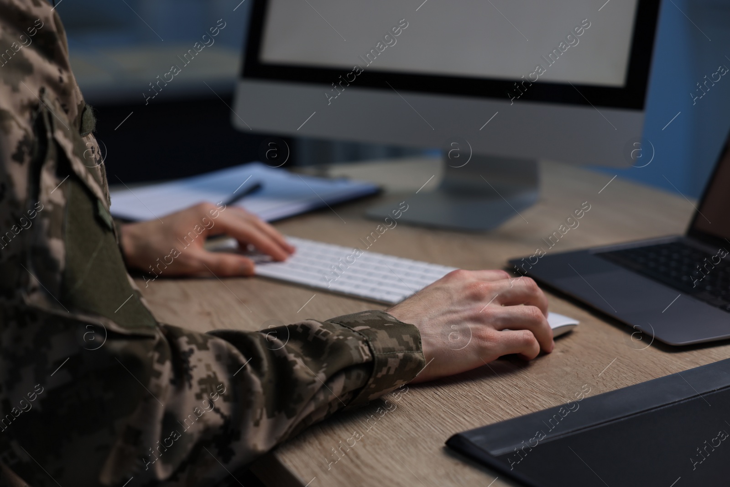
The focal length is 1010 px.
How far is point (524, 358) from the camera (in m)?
0.810
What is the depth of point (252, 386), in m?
0.717
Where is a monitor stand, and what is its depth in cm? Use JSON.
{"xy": [471, 196], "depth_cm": 120.3}
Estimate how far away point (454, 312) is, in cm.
80.9
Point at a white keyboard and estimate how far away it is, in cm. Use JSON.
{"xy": [361, 274], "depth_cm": 94.7}
